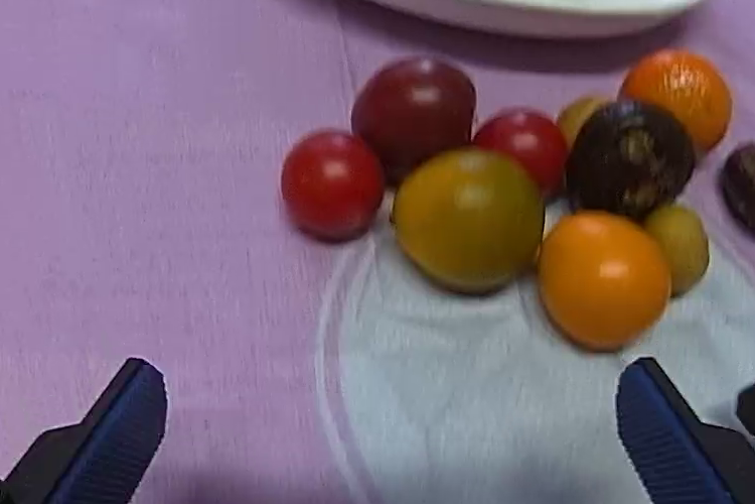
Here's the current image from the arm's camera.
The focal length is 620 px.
Looking at a transparency of this image from its reverse side, is the orange tomato at x=602, y=272 to the left or right?
(A) left (B) right
=> (A) left
If you average the pixel positions of the big orange at x=675, y=82 and the red cherry tomato at x=334, y=186, is the result to the left or right of the big orange at x=675, y=82?
(A) left (B) right
=> (A) left
From the camera's perspective, is 'to the right of the red cherry tomato at x=334, y=186' a wrong description of where the orange tomato at x=602, y=272 is?
(A) yes (B) no
=> (B) no
